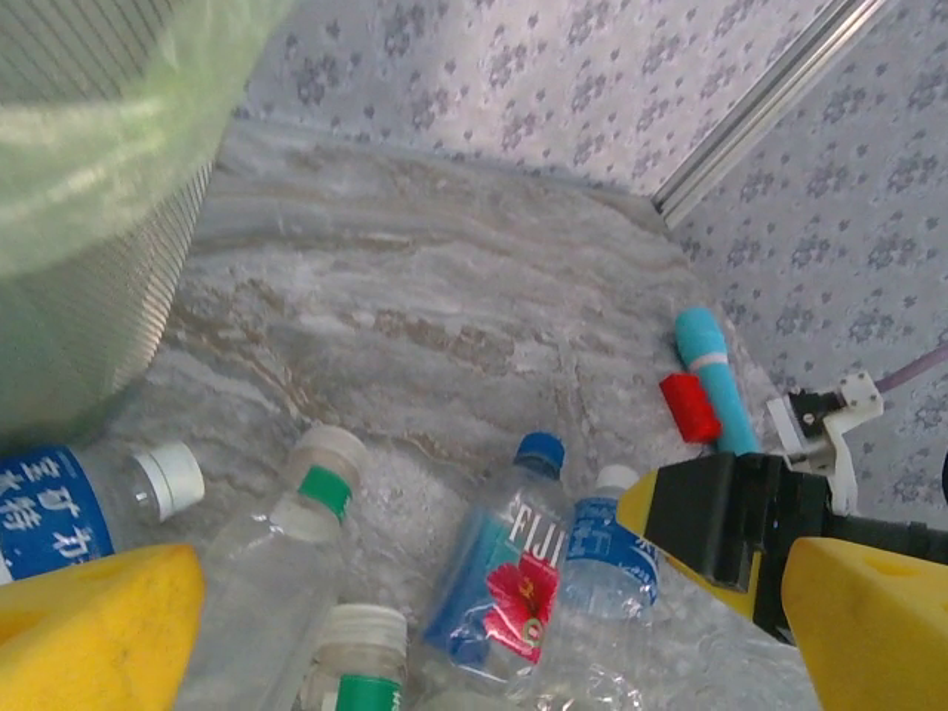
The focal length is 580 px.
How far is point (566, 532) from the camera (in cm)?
33.0
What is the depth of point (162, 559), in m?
0.09
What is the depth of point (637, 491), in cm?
29.5
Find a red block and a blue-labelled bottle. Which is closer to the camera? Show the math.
Red block: at (683, 391), depth ≈ 53.7 cm
Blue-labelled bottle: at (492, 611), depth ≈ 28.1 cm
Compare the depths: 28.1 < 53.7
Closer: blue-labelled bottle
